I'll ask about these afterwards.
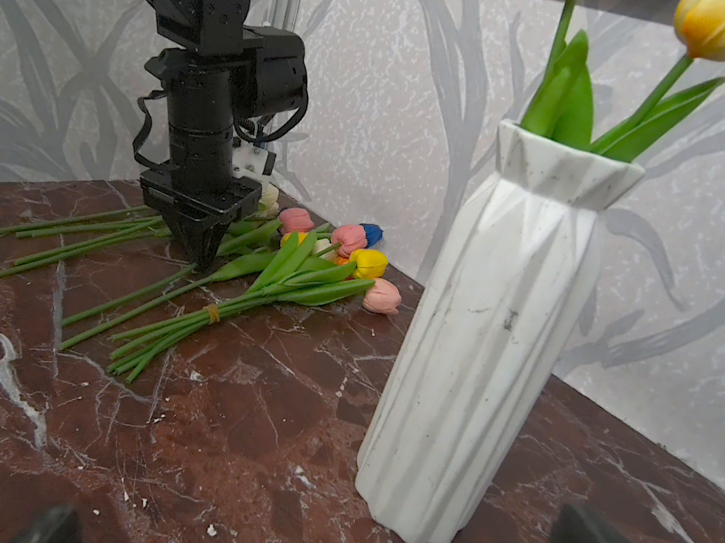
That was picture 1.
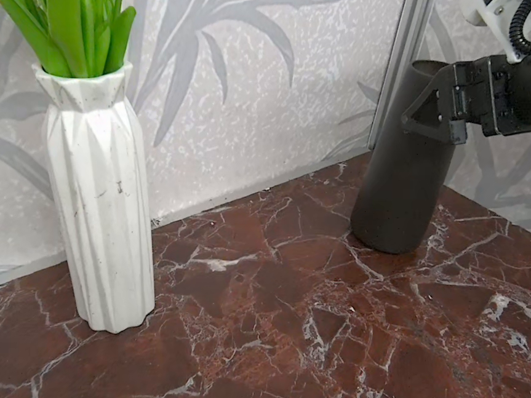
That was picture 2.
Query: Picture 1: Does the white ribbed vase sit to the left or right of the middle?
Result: right
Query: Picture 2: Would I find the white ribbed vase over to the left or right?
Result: left
